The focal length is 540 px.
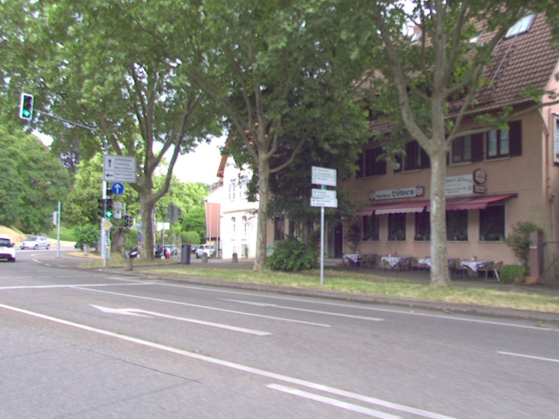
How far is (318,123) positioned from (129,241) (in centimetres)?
5294

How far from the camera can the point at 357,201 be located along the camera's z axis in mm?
27878

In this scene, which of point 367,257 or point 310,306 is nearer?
point 310,306

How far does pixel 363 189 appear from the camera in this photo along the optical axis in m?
27.5

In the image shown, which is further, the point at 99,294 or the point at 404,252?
the point at 404,252

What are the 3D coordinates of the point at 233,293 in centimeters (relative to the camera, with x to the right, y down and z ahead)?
(-130, 233, 1569)

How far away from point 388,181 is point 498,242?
6675 millimetres

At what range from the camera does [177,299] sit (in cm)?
1326

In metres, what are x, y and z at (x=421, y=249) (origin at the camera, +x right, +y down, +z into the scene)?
(6.43, 1.74, 24.23)

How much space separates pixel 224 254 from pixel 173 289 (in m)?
38.4

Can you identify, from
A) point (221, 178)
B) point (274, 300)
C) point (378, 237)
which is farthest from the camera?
point (221, 178)

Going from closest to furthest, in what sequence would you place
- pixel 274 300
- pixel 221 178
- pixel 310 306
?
pixel 310 306 < pixel 274 300 < pixel 221 178

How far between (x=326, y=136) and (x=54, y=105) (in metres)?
17.8

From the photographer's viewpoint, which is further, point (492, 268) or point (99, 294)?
point (492, 268)

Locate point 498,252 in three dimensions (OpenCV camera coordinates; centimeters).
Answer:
(862, 167, 2088)

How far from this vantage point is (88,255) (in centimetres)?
4881

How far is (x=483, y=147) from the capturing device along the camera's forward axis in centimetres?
2167

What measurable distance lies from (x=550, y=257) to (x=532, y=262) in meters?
1.28

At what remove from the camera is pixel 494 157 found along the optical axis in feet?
69.7

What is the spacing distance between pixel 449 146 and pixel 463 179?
7.79 metres

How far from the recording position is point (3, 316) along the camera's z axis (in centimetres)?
979

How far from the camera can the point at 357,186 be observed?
28.0 meters

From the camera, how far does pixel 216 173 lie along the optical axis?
55446mm
